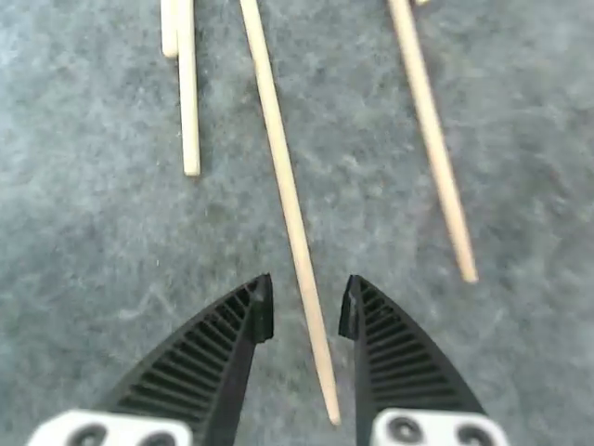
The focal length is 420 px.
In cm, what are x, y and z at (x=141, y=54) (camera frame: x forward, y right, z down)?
(15.4, -5.5, -6.0)

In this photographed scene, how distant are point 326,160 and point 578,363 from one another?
0.123 meters

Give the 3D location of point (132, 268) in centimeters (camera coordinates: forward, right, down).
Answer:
(15.7, -6.0, 1.9)

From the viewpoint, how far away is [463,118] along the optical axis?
0.509 feet

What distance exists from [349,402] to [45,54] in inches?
6.71

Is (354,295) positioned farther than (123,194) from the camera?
No

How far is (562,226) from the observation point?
0.157 m

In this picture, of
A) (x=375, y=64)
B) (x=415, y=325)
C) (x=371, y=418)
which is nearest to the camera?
(x=371, y=418)

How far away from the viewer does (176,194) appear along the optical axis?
0.512ft

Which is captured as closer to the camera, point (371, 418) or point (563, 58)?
point (371, 418)

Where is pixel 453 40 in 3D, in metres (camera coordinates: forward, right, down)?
(0.154, 0.058, -0.065)

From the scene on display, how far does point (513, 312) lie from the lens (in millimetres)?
159

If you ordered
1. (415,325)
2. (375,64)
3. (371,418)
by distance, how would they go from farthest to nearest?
(375,64) > (415,325) > (371,418)

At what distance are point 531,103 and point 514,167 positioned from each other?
0.024 m

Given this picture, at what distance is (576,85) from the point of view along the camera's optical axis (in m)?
0.155

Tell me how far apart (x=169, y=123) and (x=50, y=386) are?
0.357 ft

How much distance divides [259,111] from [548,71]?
0.107 metres

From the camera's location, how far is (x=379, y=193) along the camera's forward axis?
156mm

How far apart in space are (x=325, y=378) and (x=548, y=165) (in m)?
0.114

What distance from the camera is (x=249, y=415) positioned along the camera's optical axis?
16.0 centimetres

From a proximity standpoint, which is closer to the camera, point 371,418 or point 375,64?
point 371,418

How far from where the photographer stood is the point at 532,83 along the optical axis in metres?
0.155

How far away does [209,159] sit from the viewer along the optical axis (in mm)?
155
